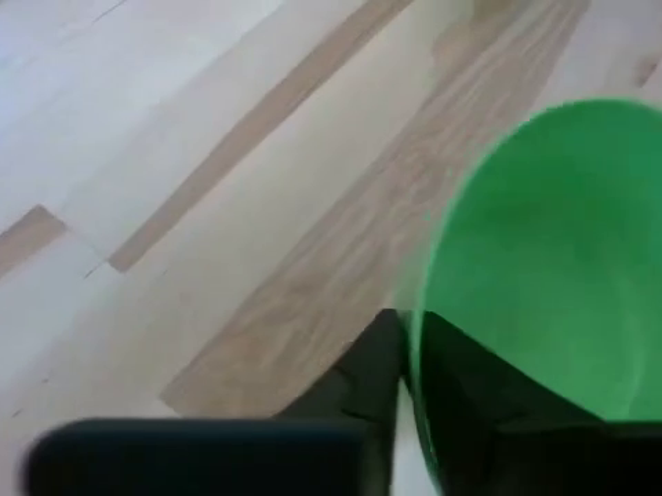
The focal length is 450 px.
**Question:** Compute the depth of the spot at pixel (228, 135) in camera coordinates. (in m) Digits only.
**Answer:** 0.21

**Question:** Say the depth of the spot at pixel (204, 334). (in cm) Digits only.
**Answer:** 19

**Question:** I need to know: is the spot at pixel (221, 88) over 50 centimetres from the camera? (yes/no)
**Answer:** no

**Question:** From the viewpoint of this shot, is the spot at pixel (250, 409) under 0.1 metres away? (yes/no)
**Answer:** no

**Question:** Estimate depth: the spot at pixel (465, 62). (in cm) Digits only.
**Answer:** 24

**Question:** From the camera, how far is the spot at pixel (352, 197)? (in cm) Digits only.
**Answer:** 21

